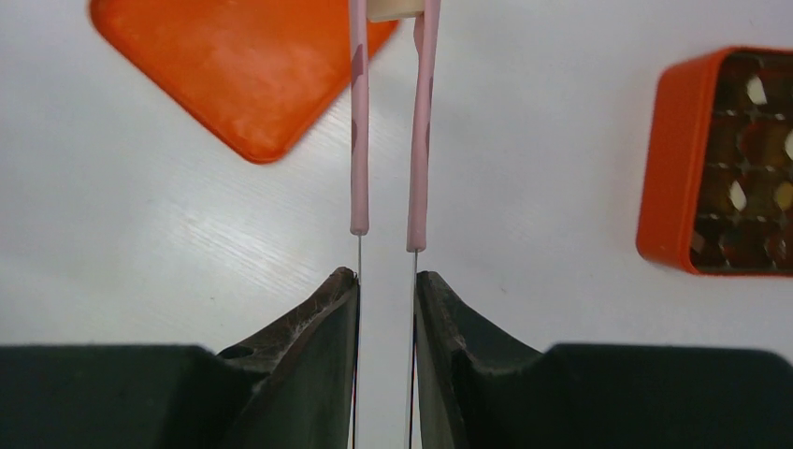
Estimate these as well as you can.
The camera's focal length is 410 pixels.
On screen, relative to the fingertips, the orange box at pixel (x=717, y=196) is higher.
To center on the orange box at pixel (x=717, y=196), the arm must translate right.
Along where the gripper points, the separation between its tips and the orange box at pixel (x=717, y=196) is 14.9cm.
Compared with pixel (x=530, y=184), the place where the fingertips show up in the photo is lower.
